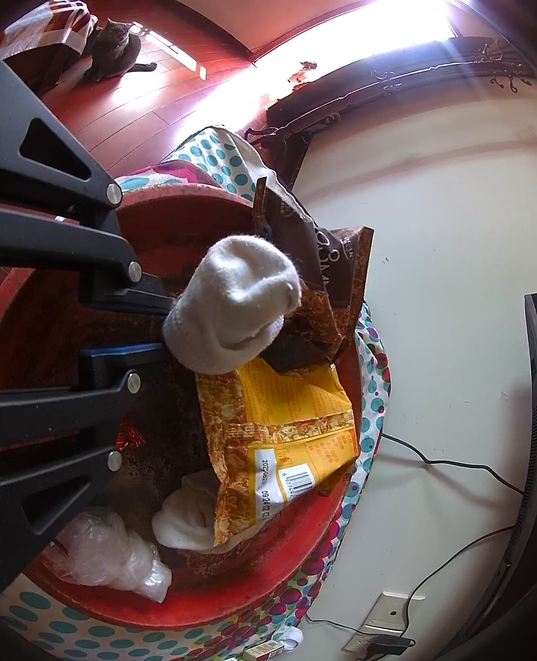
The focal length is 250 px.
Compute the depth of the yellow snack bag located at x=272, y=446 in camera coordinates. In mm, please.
Maybe 131 millimeters.

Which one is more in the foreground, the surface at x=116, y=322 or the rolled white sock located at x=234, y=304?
Should be the rolled white sock located at x=234, y=304.

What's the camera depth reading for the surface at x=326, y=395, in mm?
It's roughly 177 millimeters from the lens.

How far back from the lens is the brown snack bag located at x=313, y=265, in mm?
Depth: 145 millimeters.

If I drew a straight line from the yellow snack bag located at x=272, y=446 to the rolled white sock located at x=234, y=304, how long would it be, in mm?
My estimate is 92 millimeters.

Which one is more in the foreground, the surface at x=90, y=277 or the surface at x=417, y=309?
That's the surface at x=90, y=277.

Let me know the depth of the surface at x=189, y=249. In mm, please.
165 millimeters or so.

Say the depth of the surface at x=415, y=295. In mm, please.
Somewhere near 491 millimeters.

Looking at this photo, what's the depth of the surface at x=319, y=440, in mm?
The camera is 149 millimeters from the surface at x=319, y=440.

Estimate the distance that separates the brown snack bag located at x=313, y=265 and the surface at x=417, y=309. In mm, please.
I'd say 463 millimeters.

